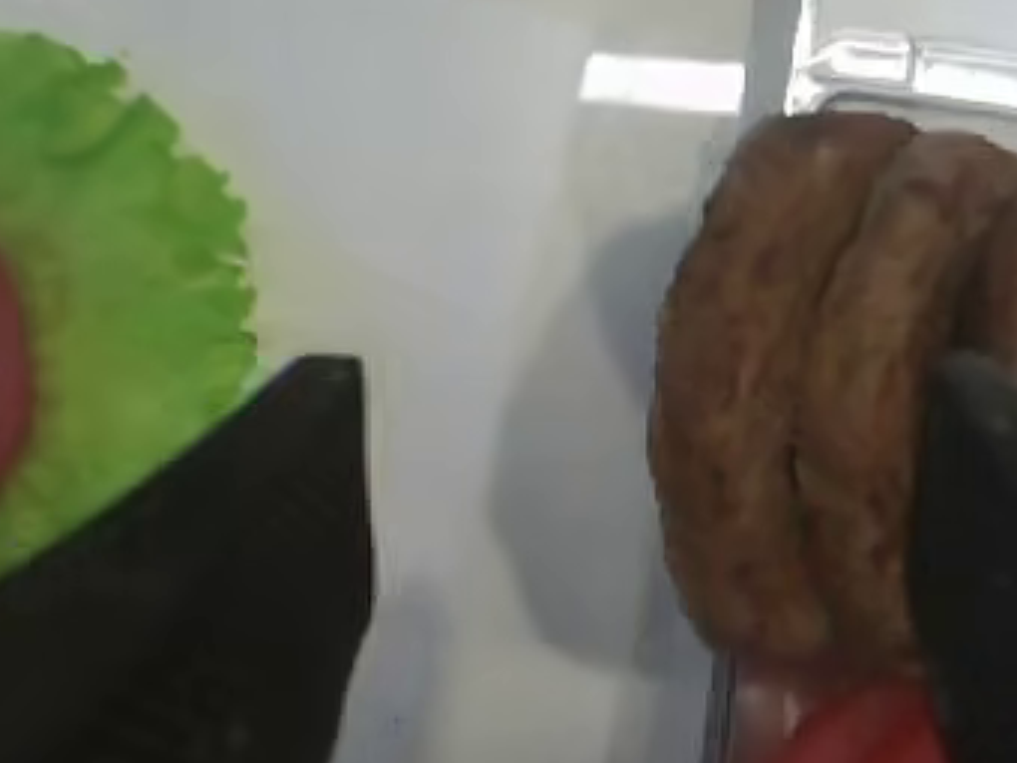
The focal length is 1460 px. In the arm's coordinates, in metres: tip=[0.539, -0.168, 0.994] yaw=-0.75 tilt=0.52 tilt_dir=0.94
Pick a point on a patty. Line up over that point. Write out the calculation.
Patty: pixel (791, 198)
Spot straight below the gripper: (682, 424)
Error right in the picture ≈ 0.015 m
Error up in the picture ≈ 0.033 m
Picture right, in the arm's axes = (cos(yaw), sin(yaw)) = (cos(-0.75), sin(-0.75)) = (0.732, -0.682)
Picture up, in the arm's axes = (-sin(yaw), cos(yaw)) = (0.682, 0.732)
Move = error right * picture right + error up * picture up = 0.015 * (0.732, -0.682) + 0.033 * (0.682, 0.732) = (0.033, 0.014) m
Goal = tip + move = (0.539, -0.168) + (0.033, 0.014) = (0.572, -0.154) m
Length of the move = sqrt(0.033^2 + 0.014^2) = 0.036 m
Already lined up (within 0.02 m)? 0.036 >= 0.02, so no
